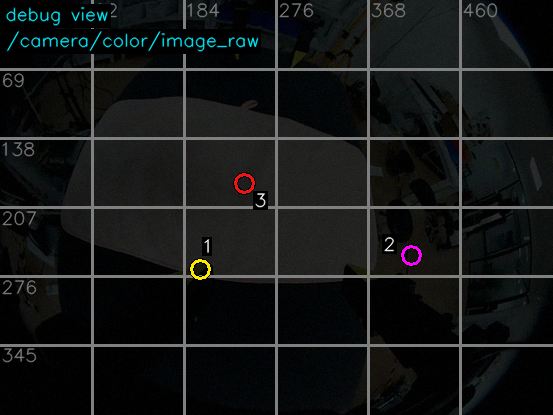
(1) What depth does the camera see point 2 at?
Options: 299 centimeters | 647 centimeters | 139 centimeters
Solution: 139 centimeters
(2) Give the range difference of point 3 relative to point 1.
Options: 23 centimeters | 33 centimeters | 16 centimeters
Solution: 23 centimeters
